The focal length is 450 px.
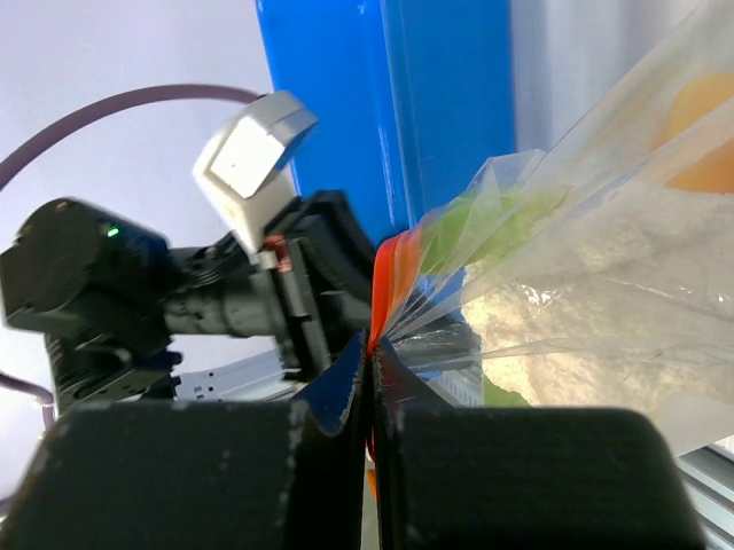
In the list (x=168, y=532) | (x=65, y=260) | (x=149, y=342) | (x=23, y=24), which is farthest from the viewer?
(x=23, y=24)

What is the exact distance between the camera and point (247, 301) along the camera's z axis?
9.91 inches

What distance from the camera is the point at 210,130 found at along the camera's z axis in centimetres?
78.3

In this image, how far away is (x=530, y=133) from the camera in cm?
36.3

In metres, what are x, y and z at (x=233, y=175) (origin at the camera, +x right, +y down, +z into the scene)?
(-0.060, -0.044, 0.220)

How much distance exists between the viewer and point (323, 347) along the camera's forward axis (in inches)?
9.61

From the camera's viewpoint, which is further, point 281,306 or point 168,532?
point 281,306

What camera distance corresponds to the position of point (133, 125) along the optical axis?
28.75 inches

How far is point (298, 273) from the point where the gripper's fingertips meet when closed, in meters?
0.088

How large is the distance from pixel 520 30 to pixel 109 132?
0.642 meters

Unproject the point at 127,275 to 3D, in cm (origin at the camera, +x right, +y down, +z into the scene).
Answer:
(-11.4, 0.5, 22.4)

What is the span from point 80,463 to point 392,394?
0.061m

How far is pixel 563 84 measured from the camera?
0.323 metres

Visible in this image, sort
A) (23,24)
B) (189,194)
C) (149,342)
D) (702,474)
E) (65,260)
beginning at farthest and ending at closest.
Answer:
(189,194) → (23,24) → (702,474) → (149,342) → (65,260)

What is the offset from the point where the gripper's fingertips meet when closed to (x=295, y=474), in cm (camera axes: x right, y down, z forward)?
(-0.4, 0.0, -11.4)

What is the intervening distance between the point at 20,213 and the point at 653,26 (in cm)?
82.1

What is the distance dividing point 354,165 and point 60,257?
41.2cm

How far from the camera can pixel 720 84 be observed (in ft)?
0.743

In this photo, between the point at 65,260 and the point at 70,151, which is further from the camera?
the point at 70,151

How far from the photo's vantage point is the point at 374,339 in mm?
127

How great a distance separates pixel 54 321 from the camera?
219 mm

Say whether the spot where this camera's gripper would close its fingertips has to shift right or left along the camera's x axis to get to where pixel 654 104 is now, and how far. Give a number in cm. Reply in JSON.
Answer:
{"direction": "right", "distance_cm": 17.5}

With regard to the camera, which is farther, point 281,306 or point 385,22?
point 385,22

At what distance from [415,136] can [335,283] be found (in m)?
0.137

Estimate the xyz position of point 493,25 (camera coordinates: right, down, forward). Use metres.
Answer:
(0.102, -0.178, 0.332)

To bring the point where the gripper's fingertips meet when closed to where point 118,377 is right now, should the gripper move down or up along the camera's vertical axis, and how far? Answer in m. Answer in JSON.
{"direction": "down", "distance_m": 0.049}

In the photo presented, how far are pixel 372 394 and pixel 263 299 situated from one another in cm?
16.8
